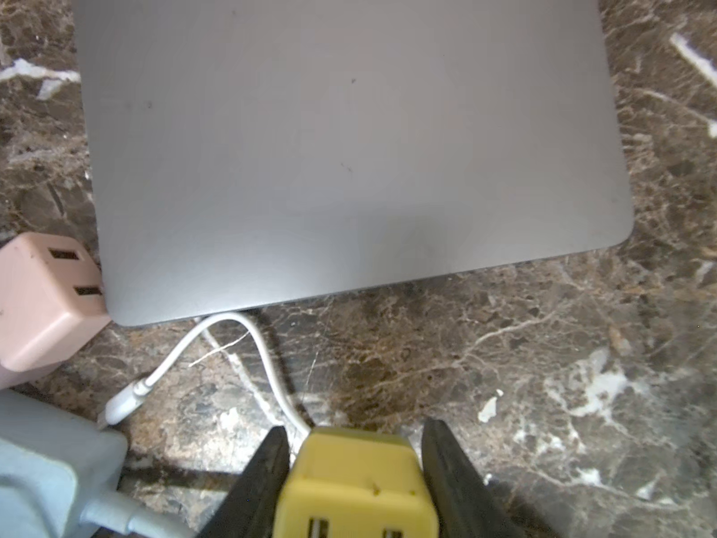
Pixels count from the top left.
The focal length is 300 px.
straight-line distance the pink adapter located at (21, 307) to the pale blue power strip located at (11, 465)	5.5 cm
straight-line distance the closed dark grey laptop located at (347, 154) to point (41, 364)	14.8 cm
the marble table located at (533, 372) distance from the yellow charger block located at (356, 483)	9.6 cm
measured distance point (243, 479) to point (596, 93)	16.8 cm
